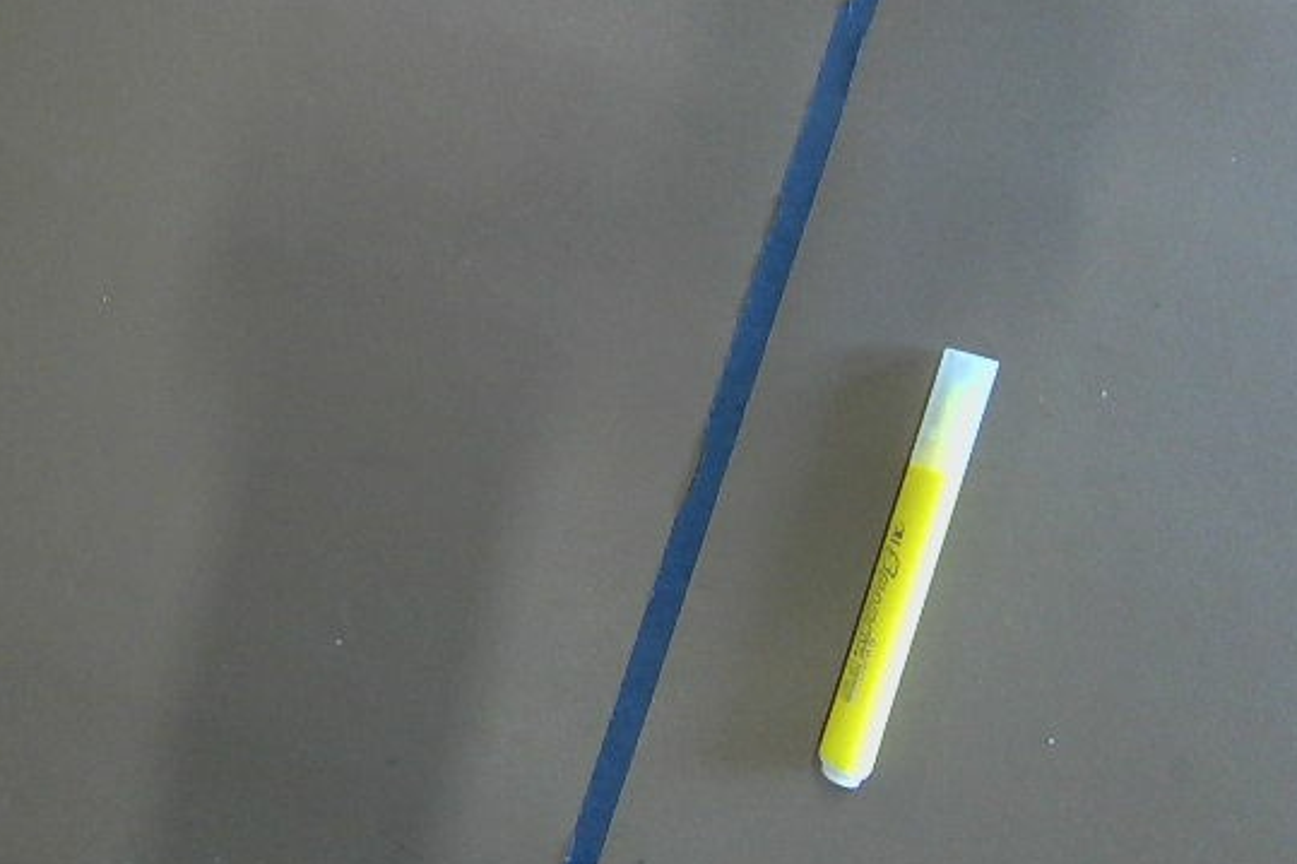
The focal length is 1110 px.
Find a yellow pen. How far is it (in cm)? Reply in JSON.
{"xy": [963, 379], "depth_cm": 32.1}
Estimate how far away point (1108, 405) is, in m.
0.33
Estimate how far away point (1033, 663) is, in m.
0.33
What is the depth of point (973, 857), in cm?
33.5
